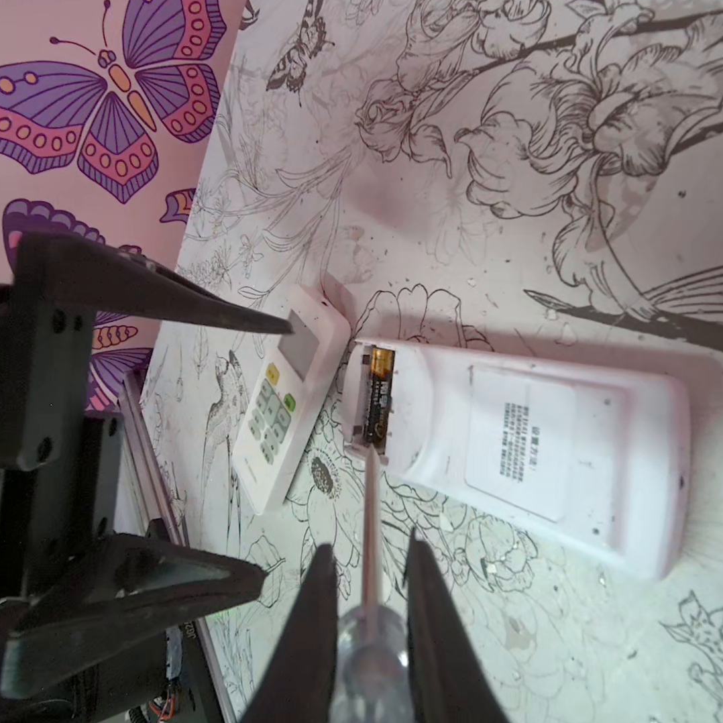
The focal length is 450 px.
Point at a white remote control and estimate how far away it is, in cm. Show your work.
Position in the image: (294, 381)
Opposite edges: (248, 499), (325, 299)
Span in pixels = √((325 − 248)² + (499 − 299)²) = 214 px
Real span ≈ 13.5 cm
Distance from the camera = focal length × real span / span in pixels = 450 × 13.5 / 214 = 28.4 cm
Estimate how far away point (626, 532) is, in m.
0.130
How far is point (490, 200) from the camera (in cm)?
19.7
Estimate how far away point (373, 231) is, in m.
0.253
